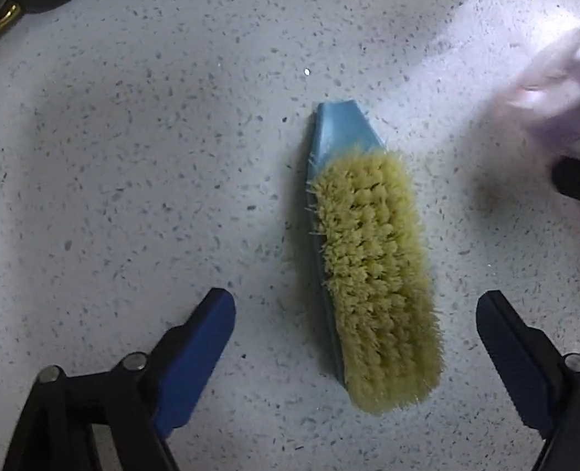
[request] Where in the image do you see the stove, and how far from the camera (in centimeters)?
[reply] no stove visible
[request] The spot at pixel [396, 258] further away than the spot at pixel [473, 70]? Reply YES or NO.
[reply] NO
